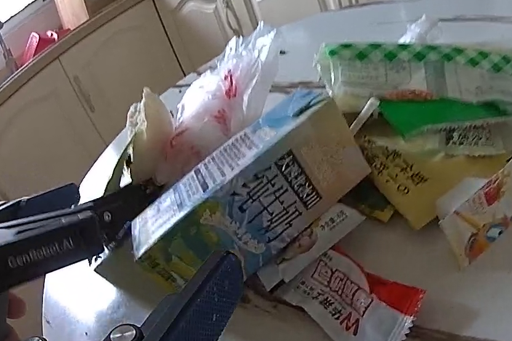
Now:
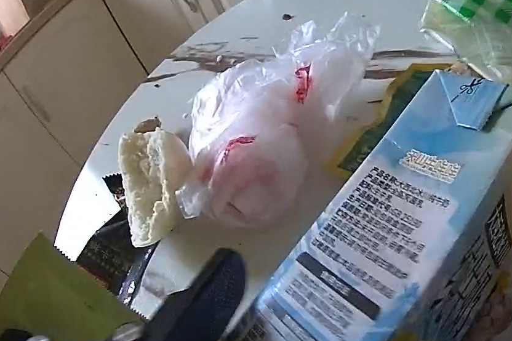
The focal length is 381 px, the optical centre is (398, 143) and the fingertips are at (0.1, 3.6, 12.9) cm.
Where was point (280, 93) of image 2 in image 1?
[217, 90]
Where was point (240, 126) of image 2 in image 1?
[193, 112]
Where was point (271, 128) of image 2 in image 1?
[208, 114]
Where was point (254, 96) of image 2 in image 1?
[204, 91]
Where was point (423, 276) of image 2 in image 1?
[230, 176]
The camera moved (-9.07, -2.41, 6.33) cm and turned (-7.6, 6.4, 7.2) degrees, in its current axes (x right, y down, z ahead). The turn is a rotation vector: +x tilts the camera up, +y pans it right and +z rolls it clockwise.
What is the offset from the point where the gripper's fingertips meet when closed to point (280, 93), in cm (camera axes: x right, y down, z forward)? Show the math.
Match in image 1: (217, 90)
Lens distortion: too large to triangulate
Estimated depth ≈ 17.3 cm
Right of the camera ≈ -5.6 cm
Down from the camera ≈ -2.4 cm
From the fingertips = (right, down, depth) - fingertips = (-5.6, -2.4, 17.3) - (0.1, 3.6, 12.9) = (-5.7, -6.0, 4.4) cm
Would the fingertips close on that exact spot? no
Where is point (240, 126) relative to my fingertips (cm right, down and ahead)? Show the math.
Match in image 1: (193, 112)
Lens distortion: too large to triangulate
Estimated depth ≈ 15.6 cm
Right of the camera ≈ -6.9 cm
Down from the camera ≈ -0.7 cm
From the fingertips = (right, down, depth) - fingertips = (-6.9, -0.7, 15.6) - (0.1, 3.6, 12.9) = (-7.0, -4.3, 2.7) cm
Would the fingertips close on that exact spot? no
